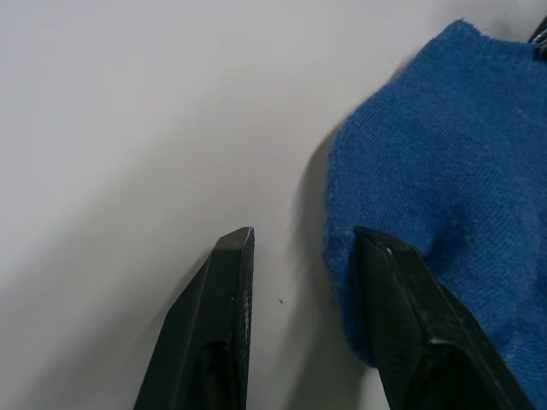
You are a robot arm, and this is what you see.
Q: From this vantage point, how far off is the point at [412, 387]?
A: 0.062 m
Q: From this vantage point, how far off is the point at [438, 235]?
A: 0.100 m
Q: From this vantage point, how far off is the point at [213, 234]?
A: 0.103 m
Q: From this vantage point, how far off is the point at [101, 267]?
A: 0.092 m
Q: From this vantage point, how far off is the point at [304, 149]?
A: 0.124 m
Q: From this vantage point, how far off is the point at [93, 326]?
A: 0.085 m
